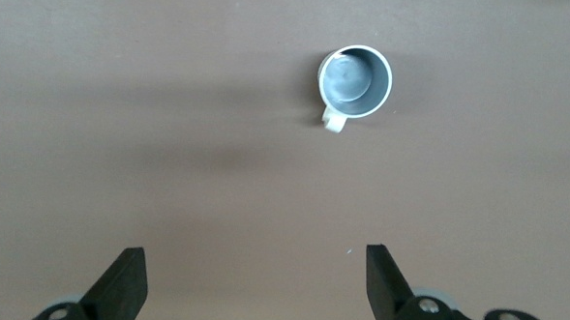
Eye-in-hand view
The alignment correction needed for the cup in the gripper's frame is 11 cm right and 8 cm up.
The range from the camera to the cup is 52 cm.
